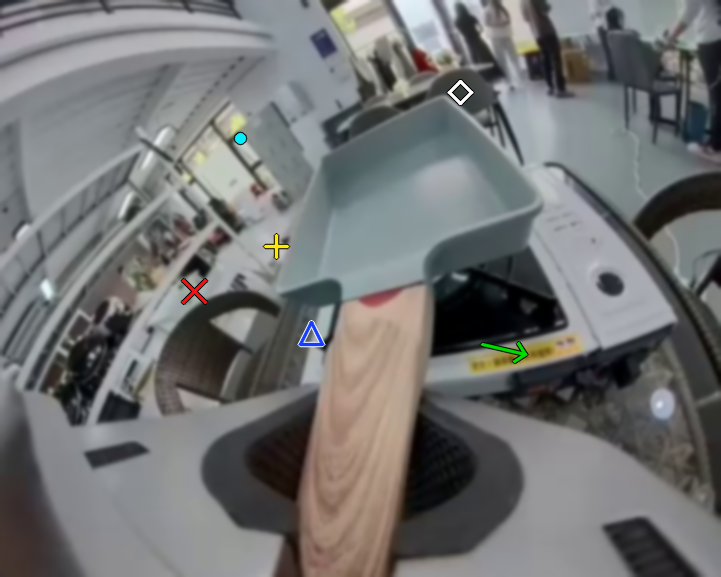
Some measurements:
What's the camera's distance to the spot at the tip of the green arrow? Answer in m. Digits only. 0.14
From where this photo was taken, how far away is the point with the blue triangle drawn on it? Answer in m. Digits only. 0.40
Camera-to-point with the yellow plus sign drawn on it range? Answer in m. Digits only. 3.12
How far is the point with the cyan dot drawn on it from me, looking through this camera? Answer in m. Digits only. 4.17
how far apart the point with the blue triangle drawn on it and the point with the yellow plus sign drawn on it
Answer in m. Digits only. 3.01
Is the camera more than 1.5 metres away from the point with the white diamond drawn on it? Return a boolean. false
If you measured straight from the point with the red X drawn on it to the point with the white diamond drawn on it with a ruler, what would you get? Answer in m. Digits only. 2.72
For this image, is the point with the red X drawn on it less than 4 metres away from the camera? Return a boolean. true
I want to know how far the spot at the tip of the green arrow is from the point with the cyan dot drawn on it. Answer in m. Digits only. 5.96
